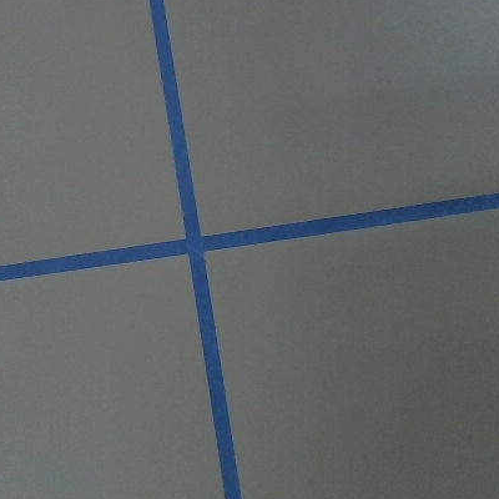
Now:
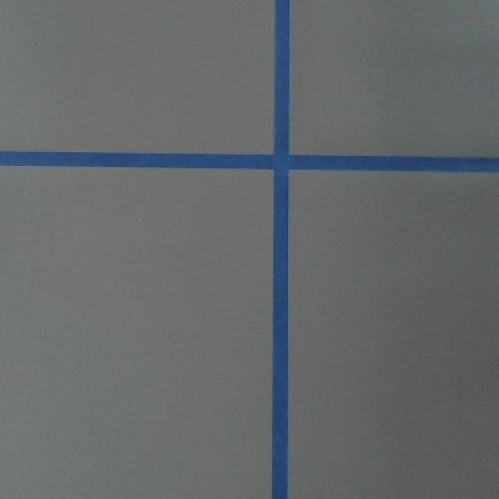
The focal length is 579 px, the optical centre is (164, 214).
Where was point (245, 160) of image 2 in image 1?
[157, 249]
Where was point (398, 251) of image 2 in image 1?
[327, 317]
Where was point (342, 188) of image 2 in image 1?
[260, 262]
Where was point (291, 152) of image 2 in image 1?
[202, 234]
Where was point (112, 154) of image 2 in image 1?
[24, 264]
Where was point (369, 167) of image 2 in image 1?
[284, 236]
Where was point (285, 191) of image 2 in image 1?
[202, 274]
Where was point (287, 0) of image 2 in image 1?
[174, 83]
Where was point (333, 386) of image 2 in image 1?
[285, 469]
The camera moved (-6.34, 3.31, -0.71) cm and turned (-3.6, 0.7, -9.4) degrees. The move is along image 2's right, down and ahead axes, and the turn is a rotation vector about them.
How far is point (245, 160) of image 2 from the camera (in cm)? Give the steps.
In image 1: (157, 249)
Lens distortion: small
Corrected for the turn = (157, 249) rotated by (3.6, -0.7, 9.4) degrees = (147, 211)
Disparity in x = 147 - 245 = -98 px
Pixels from centre = 147 - 164 = -17 px
Depth = (focal length × move right - pixels from centre × move ahead) / disparity = (579 × (-6.34) - (-17) × (-0.71)) / (-98) = (-3670.86 - 12.07) / (-98) = -3682.93 / (-98) = 37.6 cm
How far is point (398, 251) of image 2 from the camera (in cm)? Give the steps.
In image 1: (327, 317)
Lens distortion: small
Corrected for the turn = (327, 317) rotated by (3.6, -0.7, 9.4) degrees = (302, 304)
Disparity in x = 302 - 398 = -96 px
Pixels from centre = 302 - 164 = 138 px
Depth = (focal length × move right - pixels from centre × move ahead) / disparity = (579 × (-6.34) - 138 × (-0.71)) / (-96) = (-3670.86 - (-97.98)) / (-96) = -3572.88 / (-96) = 37.2 cm
